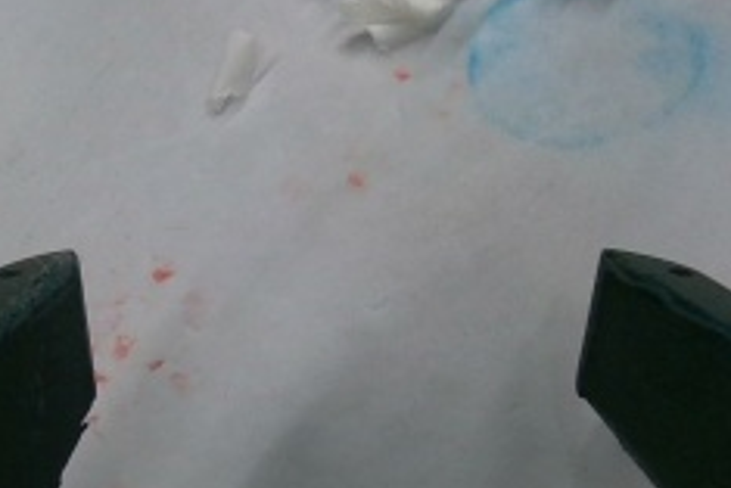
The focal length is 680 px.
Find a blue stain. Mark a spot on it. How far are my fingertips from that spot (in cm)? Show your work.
Where the fingertips would meet: at (331, 307), depth ≈ 10.8 cm
Blue stain: at (589, 63), depth ≈ 13.7 cm
Forward = object depth - fingertip depth = 13.7 - 10.8 = 2.9 cm
Right of the fingertips ≈ 5.4 cm
Down from the fingertips ≈ -5.1 cm
Straight-line distance = sqrt(forward^2 + right^2 + down^2) = sqrt(2.9^2 + 5.4^2 + (-5.1)^2) = 8.0 cm
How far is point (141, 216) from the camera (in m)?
0.153
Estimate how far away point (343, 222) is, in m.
0.137
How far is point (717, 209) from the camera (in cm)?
11.7
